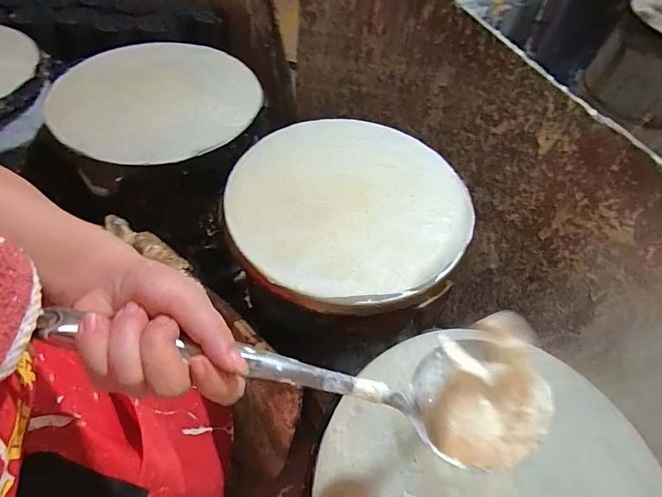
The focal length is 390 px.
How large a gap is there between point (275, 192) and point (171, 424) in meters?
0.371

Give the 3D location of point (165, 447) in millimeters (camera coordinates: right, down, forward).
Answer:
(-206, 247, 489)

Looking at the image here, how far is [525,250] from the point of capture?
77.2 centimetres

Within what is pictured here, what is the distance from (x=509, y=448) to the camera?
0.258m

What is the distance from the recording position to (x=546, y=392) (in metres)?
0.267

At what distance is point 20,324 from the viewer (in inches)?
7.66

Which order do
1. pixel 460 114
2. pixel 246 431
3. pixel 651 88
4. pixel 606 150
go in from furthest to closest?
1. pixel 651 88
2. pixel 246 431
3. pixel 460 114
4. pixel 606 150

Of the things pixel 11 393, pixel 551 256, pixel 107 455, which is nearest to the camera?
pixel 11 393

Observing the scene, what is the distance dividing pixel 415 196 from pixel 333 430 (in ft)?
1.234

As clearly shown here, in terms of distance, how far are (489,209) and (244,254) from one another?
1.799ft

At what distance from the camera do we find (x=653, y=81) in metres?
1.244

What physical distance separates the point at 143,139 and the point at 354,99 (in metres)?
0.750

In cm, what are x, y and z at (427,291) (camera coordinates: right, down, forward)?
(13.6, 6.1, 55.2)

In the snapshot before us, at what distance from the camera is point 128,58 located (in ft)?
2.831

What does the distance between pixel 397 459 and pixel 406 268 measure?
9.56 inches

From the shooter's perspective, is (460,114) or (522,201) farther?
(460,114)

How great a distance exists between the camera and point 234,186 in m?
0.631

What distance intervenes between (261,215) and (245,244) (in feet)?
0.197

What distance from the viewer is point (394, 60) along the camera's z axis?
1.029 meters

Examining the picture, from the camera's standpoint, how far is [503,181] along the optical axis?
787 mm

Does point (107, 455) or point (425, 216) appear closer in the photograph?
point (107, 455)

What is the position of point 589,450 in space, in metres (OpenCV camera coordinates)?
(0.285, 0.223, 0.434)
